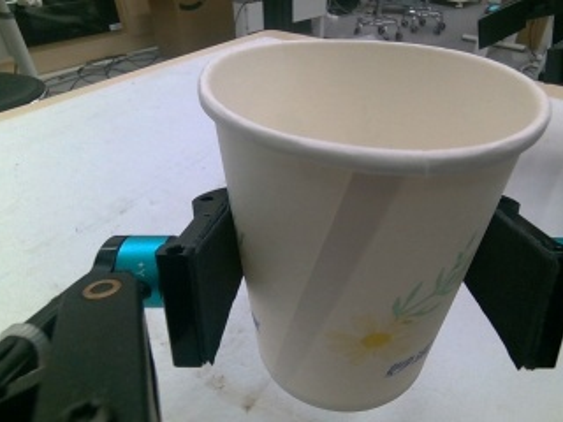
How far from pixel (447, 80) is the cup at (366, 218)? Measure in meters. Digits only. 0.048
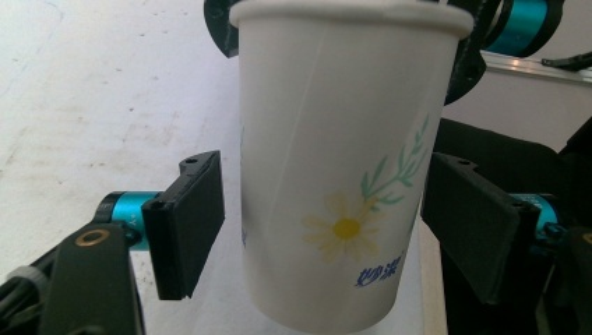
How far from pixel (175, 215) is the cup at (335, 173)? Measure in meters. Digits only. 0.040
